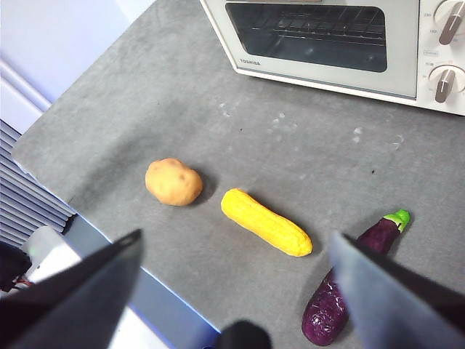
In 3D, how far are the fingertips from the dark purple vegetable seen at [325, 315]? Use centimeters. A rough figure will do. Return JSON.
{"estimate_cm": 21}
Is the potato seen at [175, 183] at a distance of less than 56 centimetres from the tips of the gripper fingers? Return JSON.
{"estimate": true}
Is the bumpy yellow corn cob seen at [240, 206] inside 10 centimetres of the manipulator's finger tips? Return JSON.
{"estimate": false}
